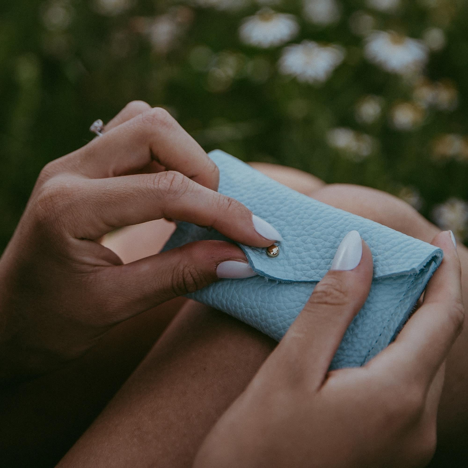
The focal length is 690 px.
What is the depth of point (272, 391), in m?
0.215
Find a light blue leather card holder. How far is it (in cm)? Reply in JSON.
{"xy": [312, 264], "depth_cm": 25.5}
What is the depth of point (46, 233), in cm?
26.4
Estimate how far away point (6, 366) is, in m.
0.290
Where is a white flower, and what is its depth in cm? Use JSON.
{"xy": [310, 60], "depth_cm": 53.5}
